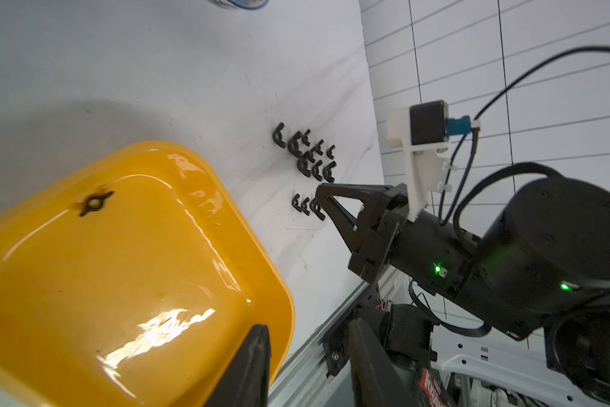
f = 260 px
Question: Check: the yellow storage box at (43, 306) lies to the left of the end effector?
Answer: yes

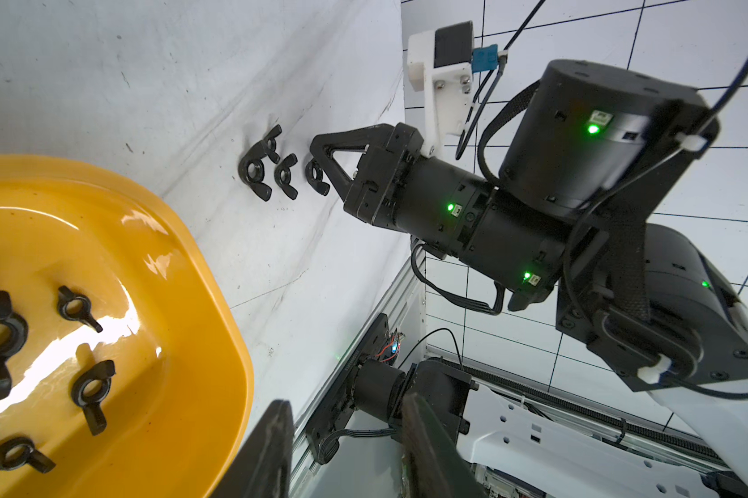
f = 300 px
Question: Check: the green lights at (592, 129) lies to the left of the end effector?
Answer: no

